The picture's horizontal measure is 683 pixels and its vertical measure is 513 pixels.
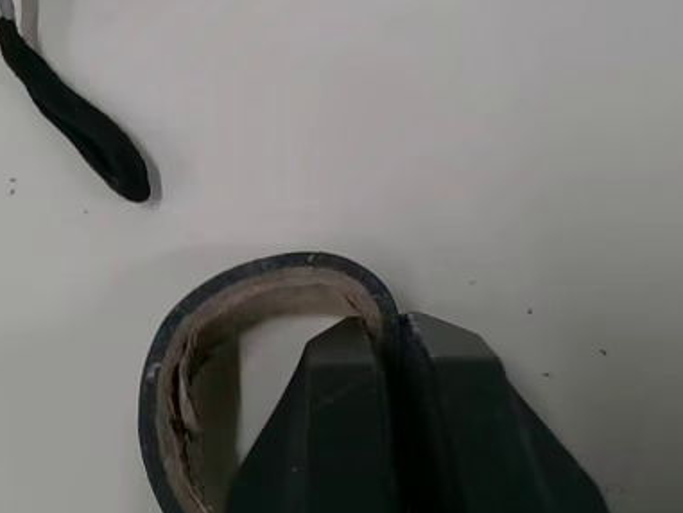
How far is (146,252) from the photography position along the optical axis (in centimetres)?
11.1

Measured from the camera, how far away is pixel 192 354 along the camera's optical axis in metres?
0.099

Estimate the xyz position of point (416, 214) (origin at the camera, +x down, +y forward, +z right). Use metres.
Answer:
(-0.007, 0.113, 0.012)

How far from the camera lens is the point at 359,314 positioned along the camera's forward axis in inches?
3.94

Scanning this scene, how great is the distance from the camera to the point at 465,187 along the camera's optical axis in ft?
0.379

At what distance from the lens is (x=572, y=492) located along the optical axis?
0.210ft

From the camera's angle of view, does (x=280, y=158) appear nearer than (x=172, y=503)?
No

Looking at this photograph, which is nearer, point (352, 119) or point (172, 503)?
point (172, 503)

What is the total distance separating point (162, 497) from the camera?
9.0 centimetres

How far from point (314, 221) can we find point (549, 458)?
58mm

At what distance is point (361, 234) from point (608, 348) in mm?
41

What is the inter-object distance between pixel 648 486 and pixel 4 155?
11.5 cm

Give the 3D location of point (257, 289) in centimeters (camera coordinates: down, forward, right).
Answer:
(0.5, 10.2, -1.2)

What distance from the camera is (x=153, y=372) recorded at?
96 millimetres

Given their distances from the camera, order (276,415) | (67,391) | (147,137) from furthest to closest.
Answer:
(147,137), (67,391), (276,415)

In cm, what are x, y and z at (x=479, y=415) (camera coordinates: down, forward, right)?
(1.6, 6.9, 1.4)

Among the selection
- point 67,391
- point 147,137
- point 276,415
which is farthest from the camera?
point 147,137

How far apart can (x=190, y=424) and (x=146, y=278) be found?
0.025 meters

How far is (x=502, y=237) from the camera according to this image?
0.112m

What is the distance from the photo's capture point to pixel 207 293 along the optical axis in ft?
0.335

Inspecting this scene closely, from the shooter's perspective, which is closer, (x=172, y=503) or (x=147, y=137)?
(x=172, y=503)

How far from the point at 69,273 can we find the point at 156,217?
0.016 m

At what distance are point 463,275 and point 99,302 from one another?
5.6 centimetres
